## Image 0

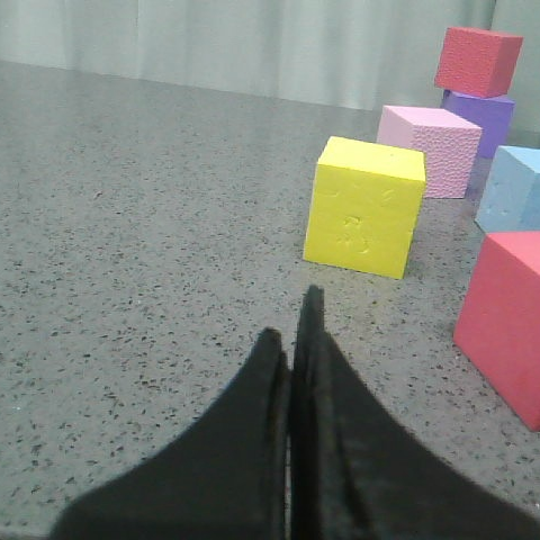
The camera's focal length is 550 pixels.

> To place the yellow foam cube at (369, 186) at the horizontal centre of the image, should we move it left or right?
left
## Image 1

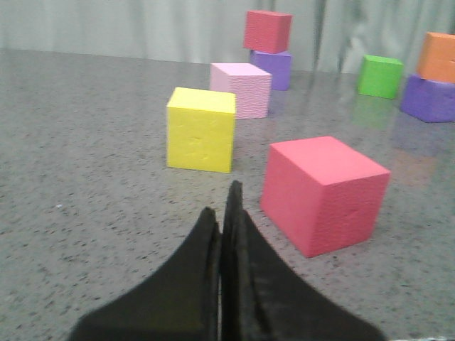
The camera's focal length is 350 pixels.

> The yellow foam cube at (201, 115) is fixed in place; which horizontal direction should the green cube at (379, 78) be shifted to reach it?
left
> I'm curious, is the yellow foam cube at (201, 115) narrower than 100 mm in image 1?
yes
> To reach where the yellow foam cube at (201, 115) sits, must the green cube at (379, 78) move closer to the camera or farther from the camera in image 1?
closer
